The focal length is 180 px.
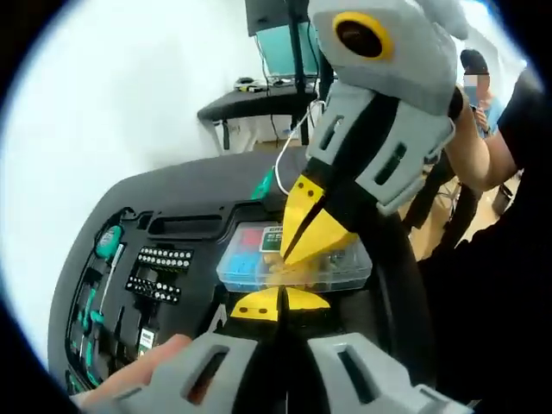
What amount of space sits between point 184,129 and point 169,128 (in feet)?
0.381

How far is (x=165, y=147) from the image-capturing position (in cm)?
66.6

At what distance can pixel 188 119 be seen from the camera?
80.6 centimetres

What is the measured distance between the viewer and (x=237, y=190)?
258 mm

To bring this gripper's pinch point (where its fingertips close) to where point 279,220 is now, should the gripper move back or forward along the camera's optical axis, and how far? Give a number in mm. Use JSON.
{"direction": "forward", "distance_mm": 54}

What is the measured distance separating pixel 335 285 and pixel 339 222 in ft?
0.180

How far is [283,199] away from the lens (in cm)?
19.3

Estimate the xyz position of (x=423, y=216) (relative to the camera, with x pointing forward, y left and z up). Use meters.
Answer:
(0.846, -0.872, -0.054)

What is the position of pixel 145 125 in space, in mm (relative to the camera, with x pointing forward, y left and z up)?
(523, 529, 322)

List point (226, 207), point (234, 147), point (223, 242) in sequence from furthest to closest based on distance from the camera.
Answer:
point (234, 147) → point (226, 207) → point (223, 242)

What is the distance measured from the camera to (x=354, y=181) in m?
0.091

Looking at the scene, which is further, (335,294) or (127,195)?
(127,195)

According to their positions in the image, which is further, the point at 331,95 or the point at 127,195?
the point at 127,195

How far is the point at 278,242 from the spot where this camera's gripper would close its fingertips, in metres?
0.034

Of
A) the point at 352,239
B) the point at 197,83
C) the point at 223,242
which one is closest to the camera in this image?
the point at 352,239

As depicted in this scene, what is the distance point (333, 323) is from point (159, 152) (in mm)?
833

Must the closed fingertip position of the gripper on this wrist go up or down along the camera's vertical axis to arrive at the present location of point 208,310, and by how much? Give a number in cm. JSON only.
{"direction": "down", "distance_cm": 3.0}

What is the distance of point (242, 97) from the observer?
36.03 inches

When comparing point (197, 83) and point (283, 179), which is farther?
point (197, 83)

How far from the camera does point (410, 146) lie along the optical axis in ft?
0.234

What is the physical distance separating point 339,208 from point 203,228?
14.2cm

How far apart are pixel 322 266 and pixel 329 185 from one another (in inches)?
2.40

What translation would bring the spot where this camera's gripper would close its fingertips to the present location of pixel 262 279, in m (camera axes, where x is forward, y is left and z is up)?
(0.000, 0.009, -0.002)

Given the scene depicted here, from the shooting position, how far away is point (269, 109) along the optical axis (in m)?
0.823

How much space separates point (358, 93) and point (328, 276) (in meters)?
0.124

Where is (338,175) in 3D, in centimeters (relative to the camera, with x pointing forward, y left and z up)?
(10.3, -3.5, 1.9)

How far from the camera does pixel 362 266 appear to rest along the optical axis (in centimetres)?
11.9
